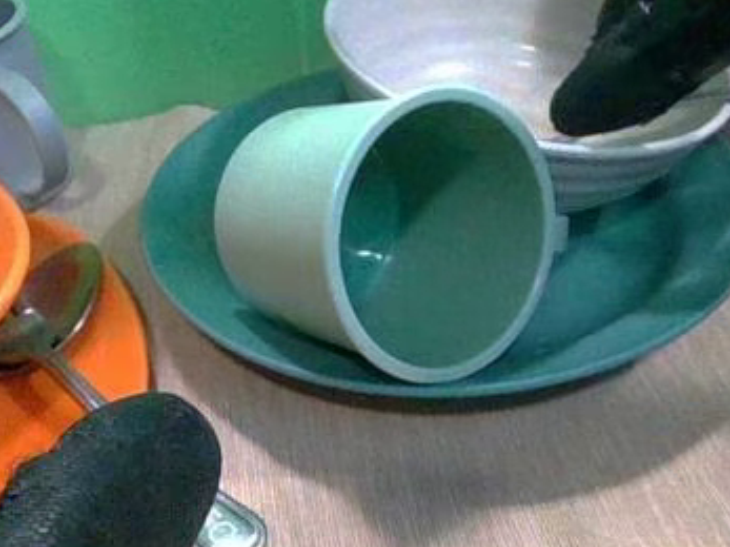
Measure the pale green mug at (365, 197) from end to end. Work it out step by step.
Physical size ≈ 10.0 cm
Endpoints: (246, 138), (541, 286)
Size in pixels = √((541 − 246)² + (286 − 138)²) = 330 px
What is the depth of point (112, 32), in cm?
40.1
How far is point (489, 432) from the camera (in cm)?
26.8
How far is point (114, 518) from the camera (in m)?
0.074
